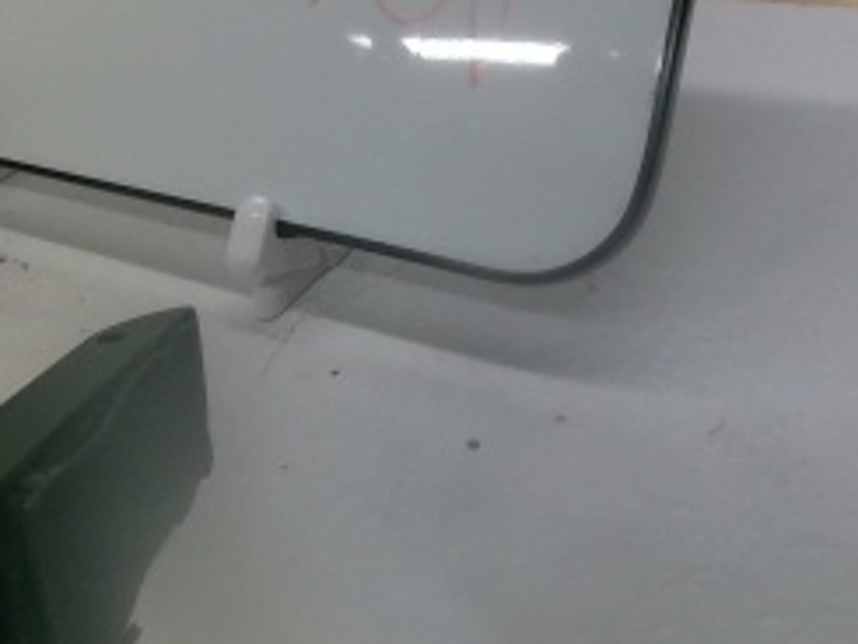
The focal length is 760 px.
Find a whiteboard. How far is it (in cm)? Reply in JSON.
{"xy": [362, 43], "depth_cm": 20.3}
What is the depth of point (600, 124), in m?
0.18
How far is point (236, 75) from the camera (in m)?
0.22
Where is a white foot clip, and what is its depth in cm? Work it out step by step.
Position in the image: (278, 264)
Edges: (228, 238), (305, 287)
Apparent size = √((305 − 228)² + (287 − 238)²) = 91 px
Physical size ≈ 2.8 cm
Distance = focal length × physical size ÷ apparent size = 760 × 2.8 ÷ 91 = 23.4 cm
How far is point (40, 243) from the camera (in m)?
0.27
